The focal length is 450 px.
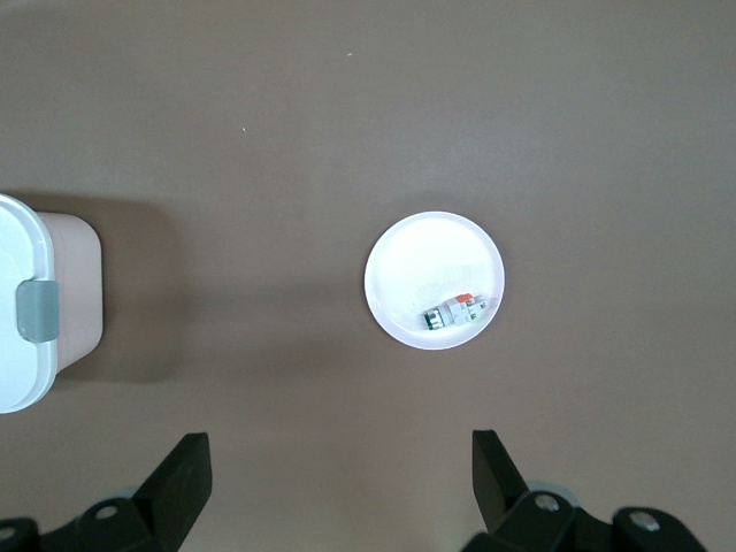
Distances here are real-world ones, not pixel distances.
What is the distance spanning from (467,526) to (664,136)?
605mm

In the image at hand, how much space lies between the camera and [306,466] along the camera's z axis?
0.644 meters

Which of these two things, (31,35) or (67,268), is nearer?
(67,268)

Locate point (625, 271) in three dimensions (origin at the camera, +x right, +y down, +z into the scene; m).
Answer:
(0.343, -0.008, 0.597)

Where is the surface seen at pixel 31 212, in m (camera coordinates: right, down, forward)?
(-0.352, -0.068, 0.457)

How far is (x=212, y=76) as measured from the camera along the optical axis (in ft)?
1.881

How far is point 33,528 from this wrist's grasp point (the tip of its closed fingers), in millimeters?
91

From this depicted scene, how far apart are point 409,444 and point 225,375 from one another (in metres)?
0.280

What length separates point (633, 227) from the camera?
58.9 centimetres

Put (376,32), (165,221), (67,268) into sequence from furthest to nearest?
(165,221)
(376,32)
(67,268)

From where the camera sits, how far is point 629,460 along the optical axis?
63.3 centimetres

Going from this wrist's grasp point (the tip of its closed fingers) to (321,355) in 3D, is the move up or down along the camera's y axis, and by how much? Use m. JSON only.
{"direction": "down", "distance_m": 0.049}

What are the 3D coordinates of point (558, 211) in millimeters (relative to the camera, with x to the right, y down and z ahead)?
(248, -89, 588)

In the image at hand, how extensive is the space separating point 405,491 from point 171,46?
688 millimetres

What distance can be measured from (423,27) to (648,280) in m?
0.447

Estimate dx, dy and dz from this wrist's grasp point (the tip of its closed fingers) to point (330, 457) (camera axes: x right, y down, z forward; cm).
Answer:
(-4.7, 19.9, 47.7)

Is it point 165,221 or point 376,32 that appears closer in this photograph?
point 376,32

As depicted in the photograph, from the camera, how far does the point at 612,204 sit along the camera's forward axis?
0.585 m

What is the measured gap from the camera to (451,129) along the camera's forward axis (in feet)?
1.892

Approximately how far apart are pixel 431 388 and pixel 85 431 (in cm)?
50.7

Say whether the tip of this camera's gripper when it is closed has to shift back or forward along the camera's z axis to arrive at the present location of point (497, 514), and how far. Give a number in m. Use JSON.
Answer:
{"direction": "back", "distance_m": 0.044}

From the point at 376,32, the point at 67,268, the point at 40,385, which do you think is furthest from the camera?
the point at 376,32

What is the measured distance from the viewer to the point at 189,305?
0.614m

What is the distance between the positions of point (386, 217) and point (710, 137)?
16.97 inches

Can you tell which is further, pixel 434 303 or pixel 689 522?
pixel 689 522

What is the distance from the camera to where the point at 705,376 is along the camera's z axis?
2.015 feet

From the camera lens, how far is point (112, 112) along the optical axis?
58.1cm
